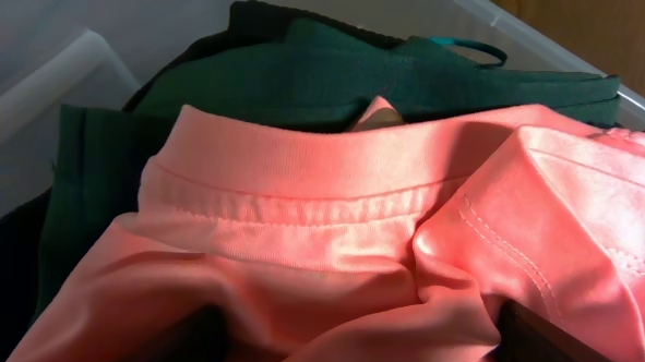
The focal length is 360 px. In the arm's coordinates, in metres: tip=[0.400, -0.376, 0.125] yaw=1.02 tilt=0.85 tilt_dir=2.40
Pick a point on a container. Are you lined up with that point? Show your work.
Container: at (85, 48)
Spot straight below the gripper: (348, 322)
Error right in the image ≈ -0.164 m
Error up in the image ≈ 0.182 m
Image right, in the arm's axes = (cos(yaw), sin(yaw)) = (cos(1.02), sin(1.02)) = (0.523, 0.852)
Image up, in the arm's axes = (-sin(yaw), cos(yaw)) = (-0.852, 0.523)
Move = error right × image right + error up × image up = -0.164 × (0.523, 0.852) + 0.182 × (-0.852, 0.523) = (-0.241, -0.045) m
Goal = tip + move = (0.400, -0.376) + (-0.241, -0.045) = (0.159, -0.421) m
Length of the move = √((-0.241)² + (-0.045)²) = 0.245 m
Lined up (within 0.02 m)? 0.245 ≥ 0.02, so no
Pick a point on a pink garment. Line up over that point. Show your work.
Pink garment: at (360, 239)
Spot straight below the gripper: (348, 322)
Error right in the image ≈ -0.001 m
Error up in the image ≈ 0.019 m
Image right, in the arm's axes = (cos(yaw), sin(yaw)) = (cos(1.02), sin(1.02)) = (0.523, 0.852)
Image up, in the arm's axes = (-sin(yaw), cos(yaw)) = (-0.852, 0.523)
Move = error right × image right + error up × image up = -0.001 × (0.523, 0.852) + 0.019 × (-0.852, 0.523) = (-0.017, 0.009) m
Goal = tip + move = (0.400, -0.376) + (-0.017, 0.009) = (0.383, -0.367) m
Length of the move = √((-0.017)² + 0.009²) = 0.019 m
Lined up already (within 0.02 m)? 0.019 < 0.02, so yes
